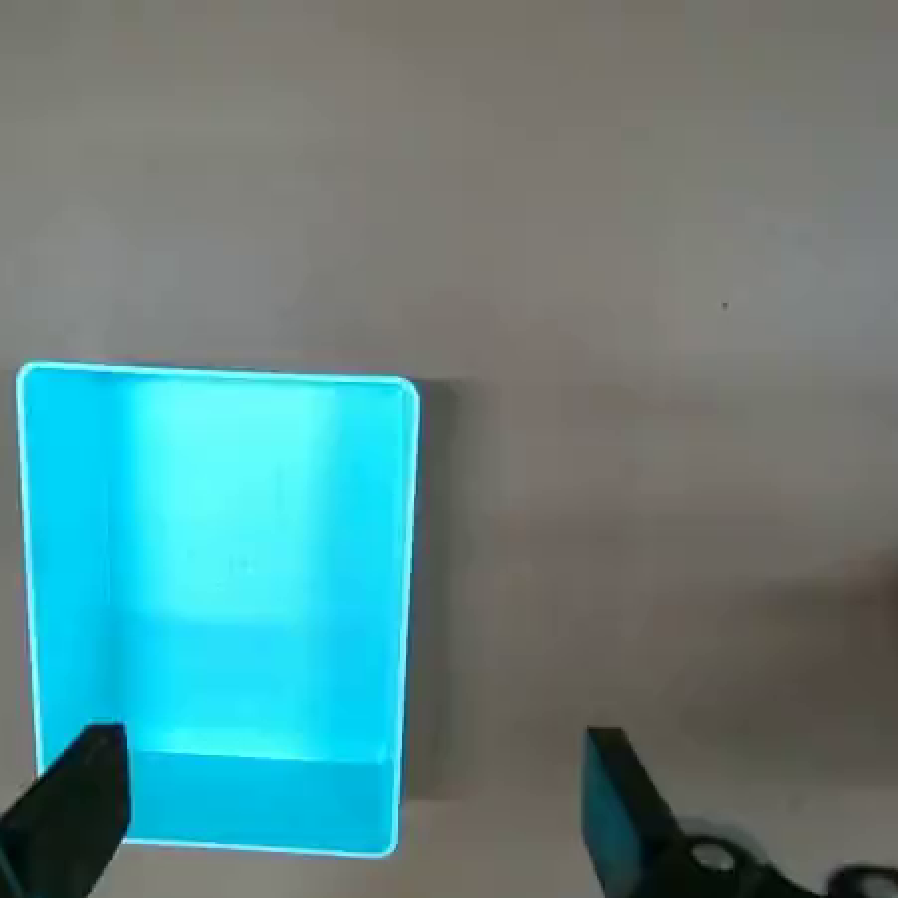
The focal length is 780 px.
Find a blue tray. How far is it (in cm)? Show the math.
Position in the image: (218, 596)
Endpoints: (199, 846), (219, 371)
Size in the image = sqrt((219 - 199)^2 + (846 - 371)^2) = 475 px
Physical size ≈ 33.7 cm
Distance from the camera = focal length * physical size / size in the image = 780 * 33.7 / 475 = 55.3 cm
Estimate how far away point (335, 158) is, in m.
0.52
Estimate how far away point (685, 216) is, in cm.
52.5
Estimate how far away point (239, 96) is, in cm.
51.6
